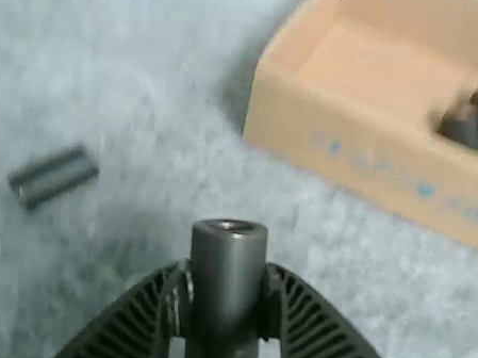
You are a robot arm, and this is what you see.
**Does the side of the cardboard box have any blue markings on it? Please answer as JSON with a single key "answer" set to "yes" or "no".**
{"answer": "yes"}

**Ignore everything else; how wide is the loose dark sleeve at (53, 175)?**
My estimate is 0.7 in.

**What distance separates the loose dark sleeve at (53, 175) from the camera?**
The depth is 8.0 in.

**Whats the length of the loose dark sleeve at (53, 175)**
Roughly 1.3 in at its longest.

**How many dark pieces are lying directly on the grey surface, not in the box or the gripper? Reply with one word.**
One

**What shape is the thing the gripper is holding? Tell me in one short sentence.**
It is a cylinder with a round opening in its end.

